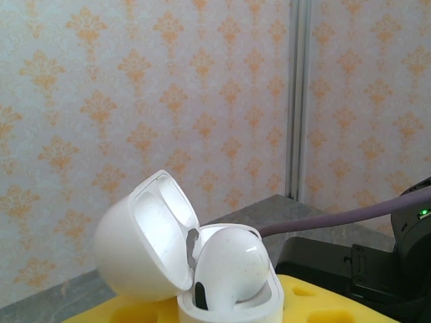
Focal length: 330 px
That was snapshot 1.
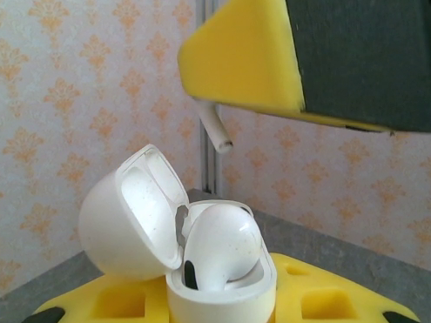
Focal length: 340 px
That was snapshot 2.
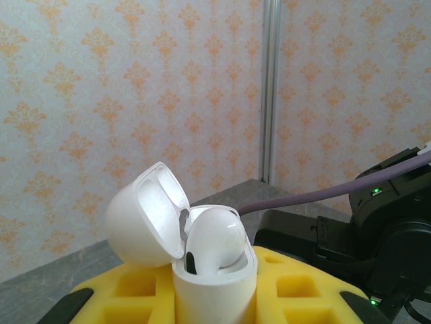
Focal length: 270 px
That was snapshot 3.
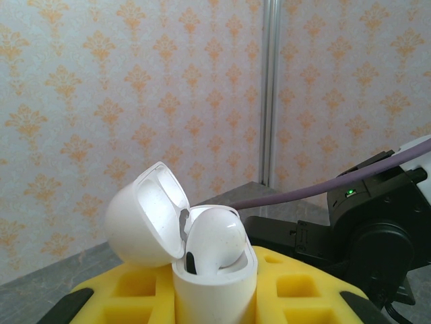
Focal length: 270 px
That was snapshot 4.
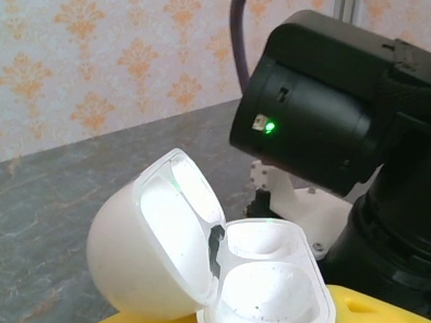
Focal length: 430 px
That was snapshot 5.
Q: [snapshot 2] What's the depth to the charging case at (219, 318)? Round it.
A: 0.06 metres
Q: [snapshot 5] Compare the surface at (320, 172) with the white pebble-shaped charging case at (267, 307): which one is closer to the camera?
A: the white pebble-shaped charging case at (267, 307)
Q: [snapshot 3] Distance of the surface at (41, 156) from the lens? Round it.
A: 0.48 metres
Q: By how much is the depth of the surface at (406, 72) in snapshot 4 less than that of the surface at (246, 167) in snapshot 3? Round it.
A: 0.31 metres
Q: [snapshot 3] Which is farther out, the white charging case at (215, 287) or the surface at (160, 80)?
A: the surface at (160, 80)
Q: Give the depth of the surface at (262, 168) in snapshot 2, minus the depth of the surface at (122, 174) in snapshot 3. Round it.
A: 0.21 metres
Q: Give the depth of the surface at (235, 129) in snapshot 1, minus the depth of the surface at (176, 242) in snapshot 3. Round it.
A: 0.68 metres
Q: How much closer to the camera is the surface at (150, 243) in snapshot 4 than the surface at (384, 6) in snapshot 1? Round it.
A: 0.58 metres
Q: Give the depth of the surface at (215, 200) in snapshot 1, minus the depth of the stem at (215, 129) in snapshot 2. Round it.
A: 0.65 metres
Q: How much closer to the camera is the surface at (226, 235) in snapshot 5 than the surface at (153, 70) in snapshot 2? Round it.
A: 0.58 metres
